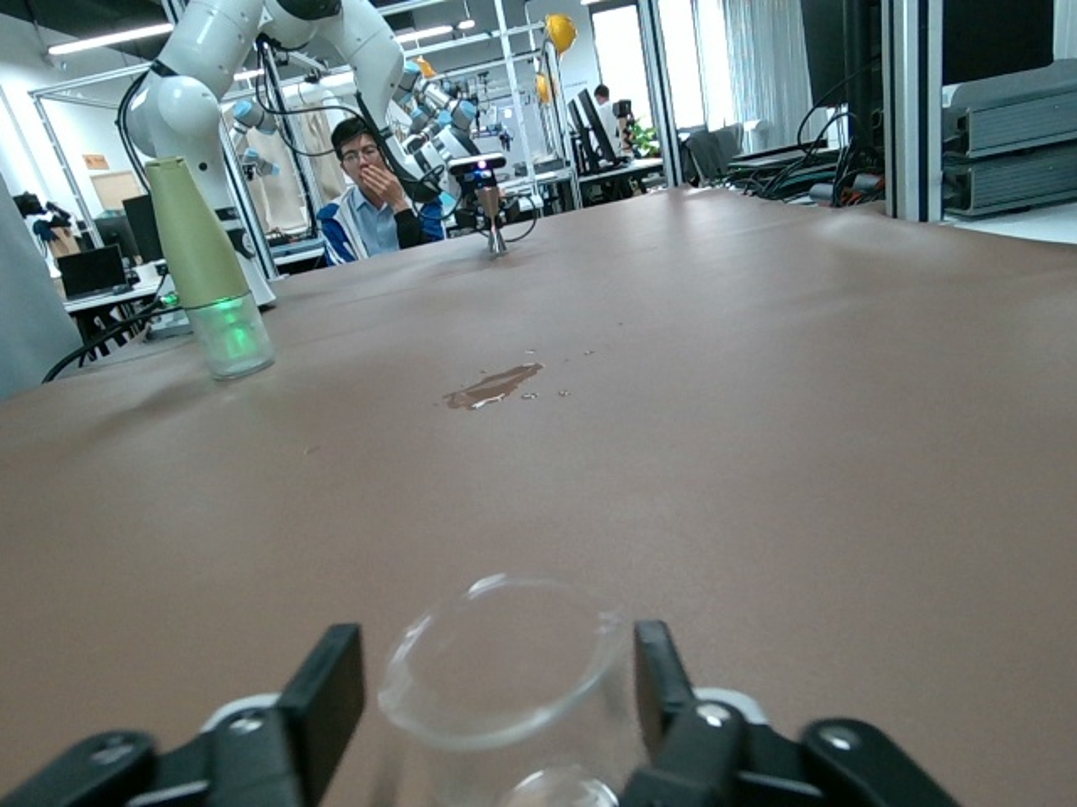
Seen from the camera, does reaching the cup from its left put the hand between the tall olive-green bottle @ (199, 256) and the cup? yes
To wedge a folded napkin into the gap between the tall olive-green bottle @ (199, 256) and the cup, which side of the tall olive-green bottle @ (199, 256) should it go against, from the camera's view: left or right? right
Leaving out the nearer of the tall olive-green bottle @ (199, 256) and the cup to the camera, is the cup the one left? no
If you slide a sheet of paper up over the printed photo from its bottom edge, which of the tall olive-green bottle @ (199, 256) or the cup gets hidden first? the cup
